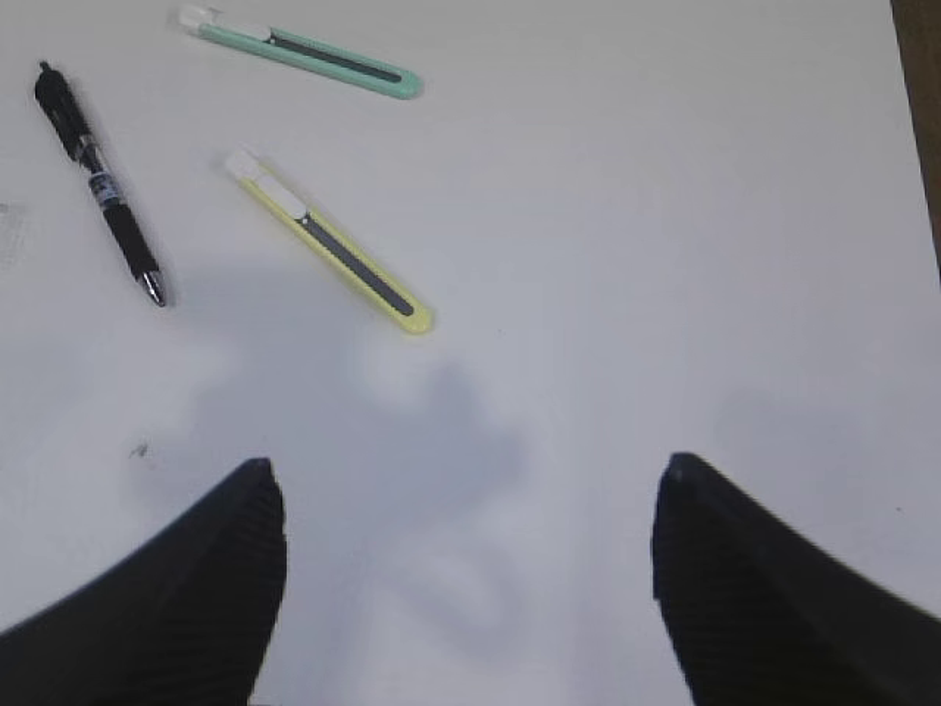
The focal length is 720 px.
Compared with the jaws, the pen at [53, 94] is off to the left.
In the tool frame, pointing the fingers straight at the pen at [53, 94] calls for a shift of 19.6 cm to the left and 2.9 cm up.
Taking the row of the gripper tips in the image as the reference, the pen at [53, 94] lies above it.
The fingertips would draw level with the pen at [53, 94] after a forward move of 27.5 cm.
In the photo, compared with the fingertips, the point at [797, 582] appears lower.
